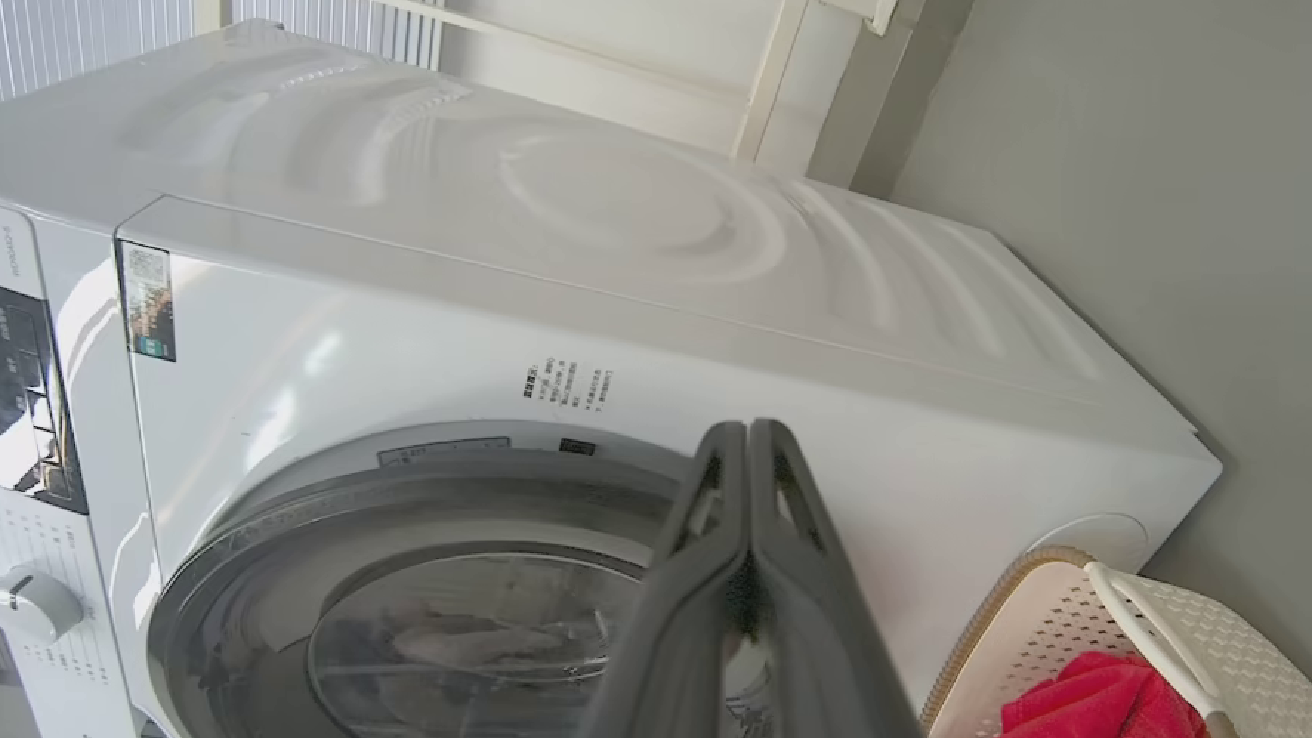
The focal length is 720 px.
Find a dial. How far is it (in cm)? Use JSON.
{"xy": [30, 605], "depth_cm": 46.6}
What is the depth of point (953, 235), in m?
0.864
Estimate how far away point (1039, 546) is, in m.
0.540
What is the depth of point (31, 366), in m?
0.395
